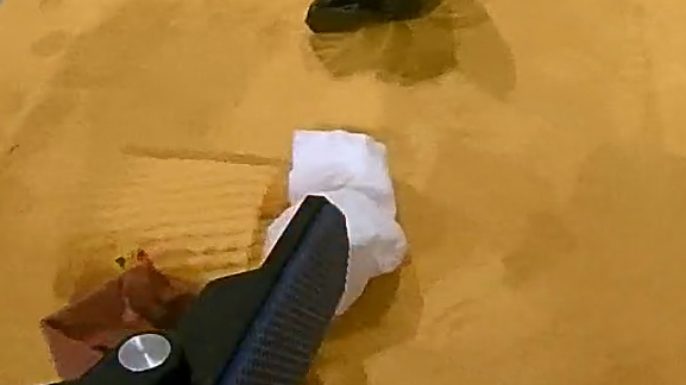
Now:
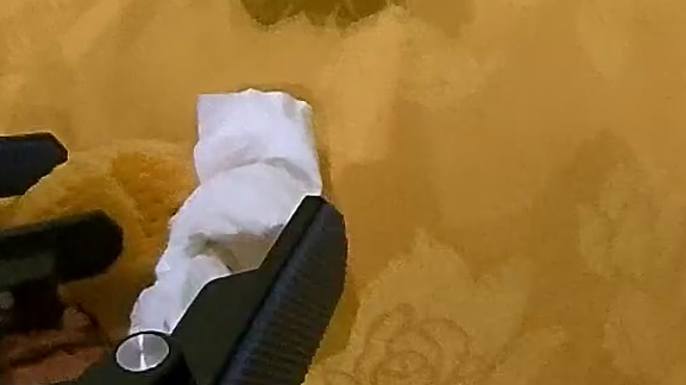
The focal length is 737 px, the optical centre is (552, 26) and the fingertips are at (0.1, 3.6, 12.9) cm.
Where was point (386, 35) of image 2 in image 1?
[446, 94]
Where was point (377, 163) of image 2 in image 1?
[435, 198]
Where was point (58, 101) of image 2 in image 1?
[140, 118]
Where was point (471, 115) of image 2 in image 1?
[514, 163]
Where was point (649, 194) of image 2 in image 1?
[655, 238]
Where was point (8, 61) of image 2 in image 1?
[82, 74]
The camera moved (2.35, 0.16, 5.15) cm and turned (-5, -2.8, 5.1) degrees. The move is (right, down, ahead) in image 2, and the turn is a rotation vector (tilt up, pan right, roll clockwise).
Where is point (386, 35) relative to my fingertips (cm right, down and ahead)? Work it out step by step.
In image 1: (446, 94)
Lens distortion: small
Corrected for the turn = (446, 94) rotated by (5, 2.8, -5.1) degrees = (486, 37)
Disparity in x = 486 - 386 = 100 px
Pixels from centre = 486 - 552 = -66 px
Depth = (focal length * move right - pixels from centre * move ahead) / disparity = (737 * 2.35 - (-66) * 5.15) / 100 = (1731.95 - (-339.9)) / 100 = 2071.85 / 100 = 20.7 cm
Right of the camera = (x - centre x) * depth / focal length = (386 - 552) * 20.7 / 737 = -4.7 cm
Down from the camera = (y - centre y) * depth / focal length = (35 - 26) * 20.7 / 737 = 0.3 cm
From the fingertips = (right, down, depth) - fingertips = (-4.7, 0.3, 20.7) - (0.1, 3.6, 12.9) = (-4.8, -3.3, 7.8) cm
Between the fingers? no
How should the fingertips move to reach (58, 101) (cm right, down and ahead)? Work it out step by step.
In image 1: (140, 118)
Lens distortion: too large to triangulate
Depth by eye ≈ 20.7 cm
Right of the camera ≈ -16.7 cm
Down from the camera ≈ 2.5 cm
From the fingertips = (right, down, depth) - fingertips = (-16.7, 2.5, 20.7) - (0.1, 3.6, 12.9) = (-16.8, -1.1, 7.8) cm
Between the fingers? no
